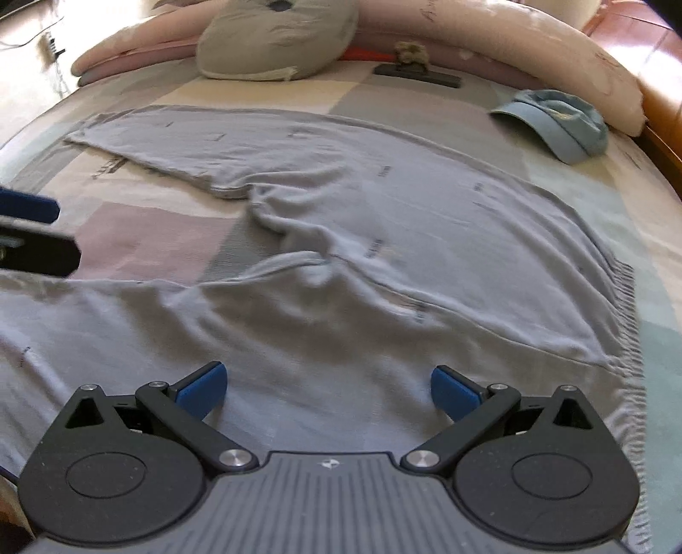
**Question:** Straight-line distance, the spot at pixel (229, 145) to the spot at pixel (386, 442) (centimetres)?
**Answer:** ~31.3 centimeters

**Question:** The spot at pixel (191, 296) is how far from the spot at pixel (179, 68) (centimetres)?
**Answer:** My estimate is 77.6 centimeters.

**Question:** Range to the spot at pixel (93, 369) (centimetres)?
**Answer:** 14.9 centimeters from the camera.

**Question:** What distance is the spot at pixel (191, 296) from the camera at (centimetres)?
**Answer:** Roughly 17.5 centimeters from the viewpoint.

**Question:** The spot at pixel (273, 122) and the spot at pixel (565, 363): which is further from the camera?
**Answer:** The spot at pixel (273, 122) is deeper.

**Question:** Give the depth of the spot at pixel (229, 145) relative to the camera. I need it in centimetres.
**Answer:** 30.3 centimeters, roughly.

